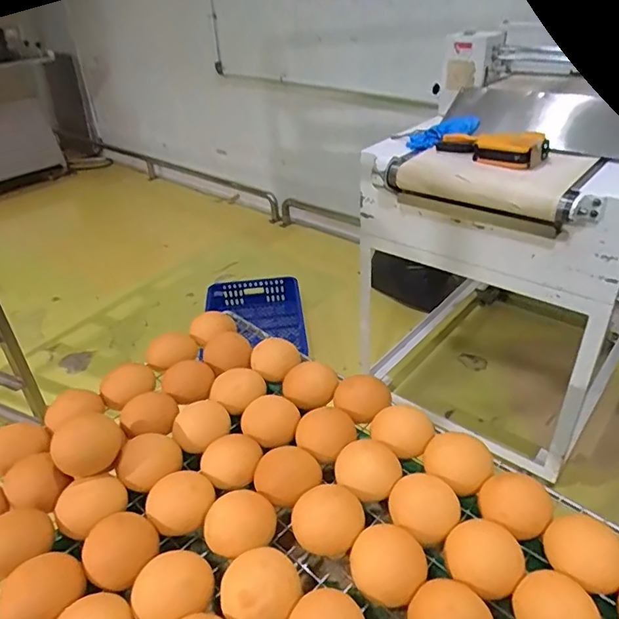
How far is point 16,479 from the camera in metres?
0.670

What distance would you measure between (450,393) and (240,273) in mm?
1333

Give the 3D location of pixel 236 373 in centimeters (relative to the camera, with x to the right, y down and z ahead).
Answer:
(-11.4, 9.9, 79.5)

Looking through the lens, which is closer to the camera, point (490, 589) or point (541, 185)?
point (490, 589)

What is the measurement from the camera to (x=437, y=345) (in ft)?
7.041

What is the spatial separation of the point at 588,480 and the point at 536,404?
0.306 meters

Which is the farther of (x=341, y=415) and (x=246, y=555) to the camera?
(x=341, y=415)

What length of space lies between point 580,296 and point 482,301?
1.158m

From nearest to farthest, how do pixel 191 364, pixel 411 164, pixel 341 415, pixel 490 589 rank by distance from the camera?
pixel 490 589 < pixel 341 415 < pixel 191 364 < pixel 411 164

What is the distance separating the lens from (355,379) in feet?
2.469

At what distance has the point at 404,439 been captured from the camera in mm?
673

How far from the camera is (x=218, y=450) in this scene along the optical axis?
0.685 meters

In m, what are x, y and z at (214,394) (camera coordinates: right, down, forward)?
(-0.143, 0.128, 0.771)

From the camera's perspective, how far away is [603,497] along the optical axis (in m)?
1.539

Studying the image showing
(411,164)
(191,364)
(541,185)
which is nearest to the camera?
(191,364)

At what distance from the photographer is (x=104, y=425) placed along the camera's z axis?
68.0cm

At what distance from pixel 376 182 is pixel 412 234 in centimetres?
21.2

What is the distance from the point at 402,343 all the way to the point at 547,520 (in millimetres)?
1402

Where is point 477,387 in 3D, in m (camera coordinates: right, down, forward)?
(0.648, 0.300, 1.979)

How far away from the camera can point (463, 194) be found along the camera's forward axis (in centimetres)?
113.4

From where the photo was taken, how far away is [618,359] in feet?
6.168

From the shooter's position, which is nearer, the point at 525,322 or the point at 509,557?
the point at 509,557

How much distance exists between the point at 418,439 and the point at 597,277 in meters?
0.687
